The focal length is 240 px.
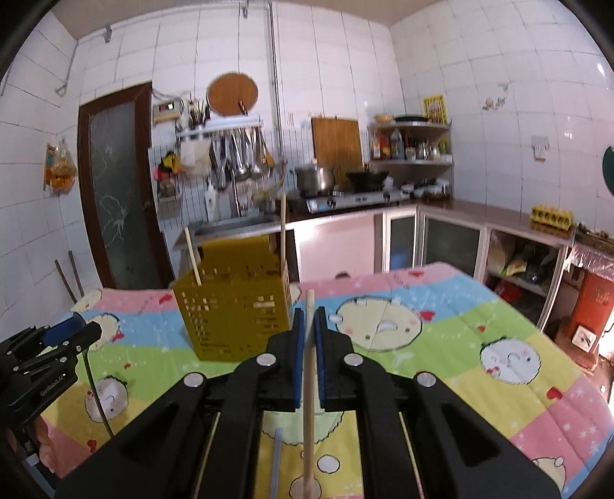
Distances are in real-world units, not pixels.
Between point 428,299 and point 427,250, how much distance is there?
1.306 meters

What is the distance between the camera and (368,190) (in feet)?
4.990

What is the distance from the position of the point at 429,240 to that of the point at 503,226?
59.5 centimetres

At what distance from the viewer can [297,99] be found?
1535 mm

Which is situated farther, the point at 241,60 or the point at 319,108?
the point at 319,108

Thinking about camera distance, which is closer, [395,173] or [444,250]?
[444,250]

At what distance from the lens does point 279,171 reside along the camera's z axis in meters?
1.594

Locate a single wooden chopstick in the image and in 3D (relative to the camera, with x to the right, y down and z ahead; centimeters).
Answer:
(309, 368), at (0.0, 5.7, 10.7)

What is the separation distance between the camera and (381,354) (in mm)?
292

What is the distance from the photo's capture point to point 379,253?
1509 mm

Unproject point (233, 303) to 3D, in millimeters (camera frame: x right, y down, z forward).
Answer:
(-92, 64, 280)

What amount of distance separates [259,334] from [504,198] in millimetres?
1894

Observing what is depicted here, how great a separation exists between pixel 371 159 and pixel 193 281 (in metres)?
1.919

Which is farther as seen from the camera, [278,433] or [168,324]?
[168,324]

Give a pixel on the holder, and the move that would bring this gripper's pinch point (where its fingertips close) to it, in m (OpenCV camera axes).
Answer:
(234, 311), offset (-0.095, 0.039, 0.154)

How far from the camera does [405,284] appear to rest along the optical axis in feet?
1.491

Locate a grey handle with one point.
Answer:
(275,461)

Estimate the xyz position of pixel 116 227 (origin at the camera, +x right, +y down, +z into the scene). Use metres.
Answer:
(-1.383, -0.177, 1.283)

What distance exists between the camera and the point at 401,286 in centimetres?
45.0

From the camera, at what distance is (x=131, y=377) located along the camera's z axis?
0.251 m
